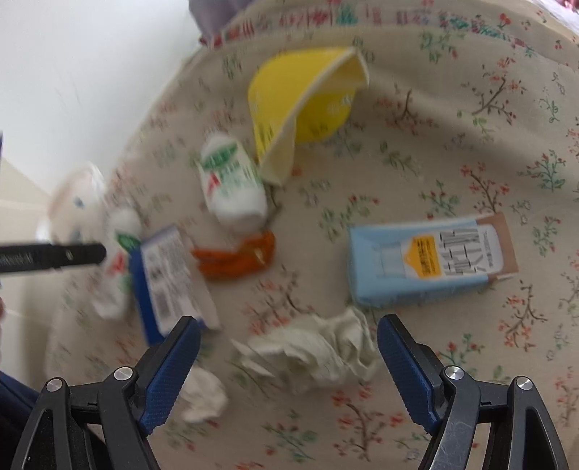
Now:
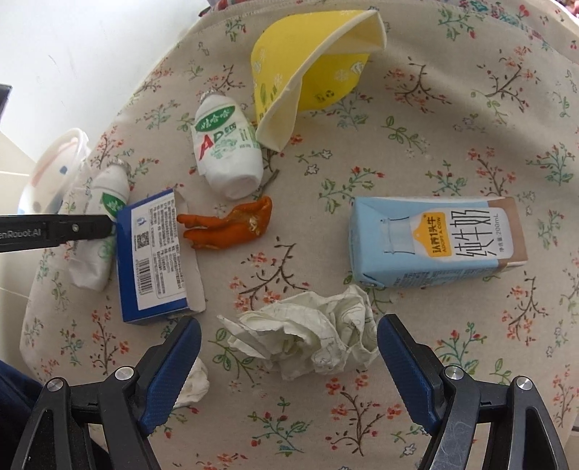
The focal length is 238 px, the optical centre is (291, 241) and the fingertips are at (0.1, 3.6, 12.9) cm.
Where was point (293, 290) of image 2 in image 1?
[299, 313]
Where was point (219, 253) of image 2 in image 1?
[231, 284]
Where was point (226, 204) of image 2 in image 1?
[235, 237]
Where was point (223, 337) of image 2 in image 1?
[237, 359]
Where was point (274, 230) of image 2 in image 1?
[280, 260]
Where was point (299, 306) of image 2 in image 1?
[300, 329]
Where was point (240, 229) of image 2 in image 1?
[248, 261]
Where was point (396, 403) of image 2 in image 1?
[398, 412]
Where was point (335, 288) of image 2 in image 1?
[336, 310]
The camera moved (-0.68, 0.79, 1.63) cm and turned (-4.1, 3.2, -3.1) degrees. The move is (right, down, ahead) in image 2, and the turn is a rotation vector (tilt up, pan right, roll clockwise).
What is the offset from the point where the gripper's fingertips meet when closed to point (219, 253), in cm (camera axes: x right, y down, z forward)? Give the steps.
In image 1: (231, 284)
Lens distortion: small
With the camera's turn undone = (231, 284) rotated by (4.1, -3.2, 3.1) degrees = (216, 263)
Shift in y = 263 − 253 = 10 px
Pixels from centre = 263 − 241 = 22 px
Depth = (focal length × move down − pixels from centre × move ahead) ÷ shift = (238 × 0.79 − 22 × 1.63) ÷ 10 = (188.02 − 35.86) ÷ 10 = 152.16 ÷ 10 = 15.2 cm
Right of the camera ≈ -4.8 cm
Down from the camera ≈ 0.8 cm
Offset = (right, down, depth) − fingertips = (-4.8, 0.8, 15.2) − (0.1, 3.6, 12.9) = (-4.9, -2.8, 2.3) cm
Would the fingertips close on that exact spot? no
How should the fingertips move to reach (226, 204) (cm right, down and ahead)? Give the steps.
In image 1: (235, 237)
Lens distortion: too large to triangulate
Depth ≈ 16.2 cm
Right of the camera ≈ -4.6 cm
Down from the camera ≈ -2.6 cm
Offset = (right, down, depth) − fingertips = (-4.6, -2.6, 16.2) − (0.1, 3.6, 12.9) = (-4.7, -6.2, 3.3) cm
Would the fingertips close on that exact spot? no
